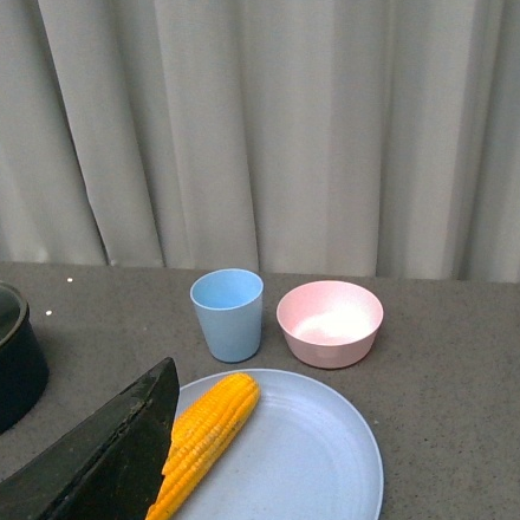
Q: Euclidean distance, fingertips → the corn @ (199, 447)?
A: Approximately 32.2 cm
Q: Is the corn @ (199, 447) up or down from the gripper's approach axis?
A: Down
